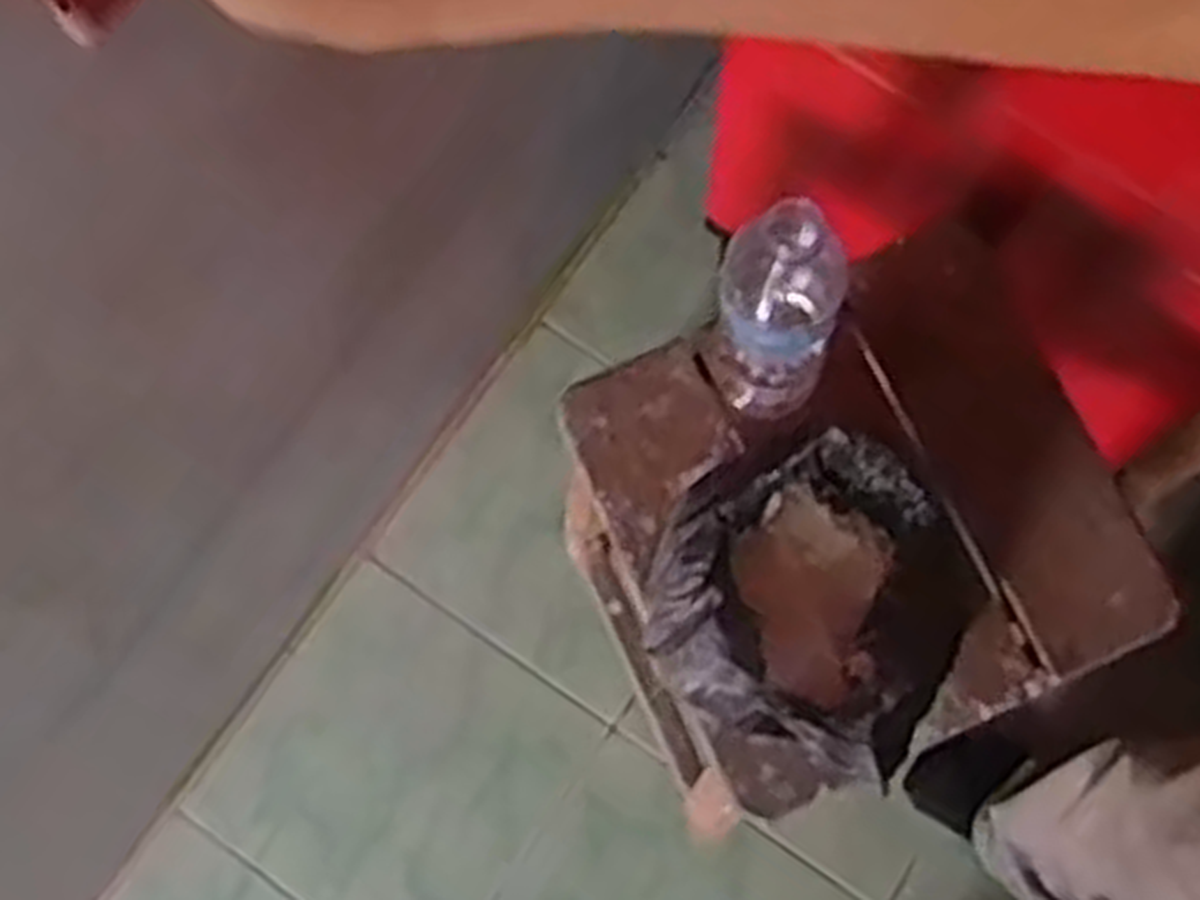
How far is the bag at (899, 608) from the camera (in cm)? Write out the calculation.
Edge pixels: (814, 434), (814, 797)
Real size ≈ 20.1 cm
Apparent size = 797 − 434 = 363 px
Focal length ≈ 1390 px
Distance from the camera = focal length × real size / apparent size = 1390 × 20.1 / 363 = 77.0 cm
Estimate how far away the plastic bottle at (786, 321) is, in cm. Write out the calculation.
Edge pixels: (808, 198), (739, 414)
Real size ≈ 13.0 cm
Apparent size = √((808 − 739)² + (414 − 198)²) = 227 px
Distance from the camera = focal length × real size / apparent size = 1390 × 13.0 / 227 = 79.6 cm
